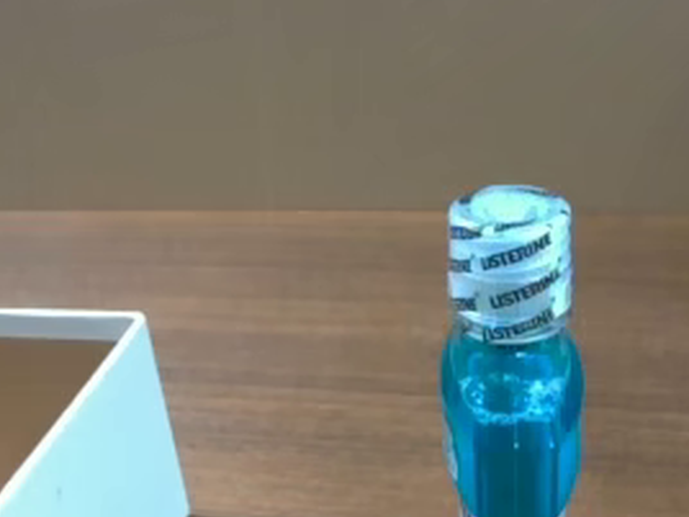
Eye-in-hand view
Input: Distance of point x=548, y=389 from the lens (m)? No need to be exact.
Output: 0.20 m.
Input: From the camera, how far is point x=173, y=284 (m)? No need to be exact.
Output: 0.57 m.
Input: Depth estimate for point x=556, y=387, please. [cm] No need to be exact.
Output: 20 cm.
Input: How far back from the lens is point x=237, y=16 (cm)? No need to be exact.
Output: 59 cm.
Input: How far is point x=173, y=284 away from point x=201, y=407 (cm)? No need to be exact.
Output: 15 cm.
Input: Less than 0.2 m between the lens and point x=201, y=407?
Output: Nope.
